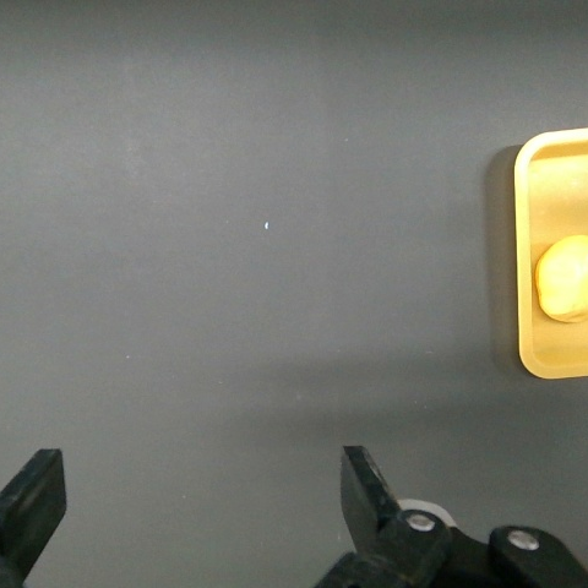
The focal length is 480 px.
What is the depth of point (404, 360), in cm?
54.3
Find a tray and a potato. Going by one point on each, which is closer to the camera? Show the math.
Tray: pixel (573, 355), depth ~ 52.9 cm
Potato: pixel (572, 277), depth ~ 47.9 cm
Compare the depths: 47.9 < 52.9
Answer: potato
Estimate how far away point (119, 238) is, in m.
0.531
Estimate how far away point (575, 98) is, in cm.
50.8
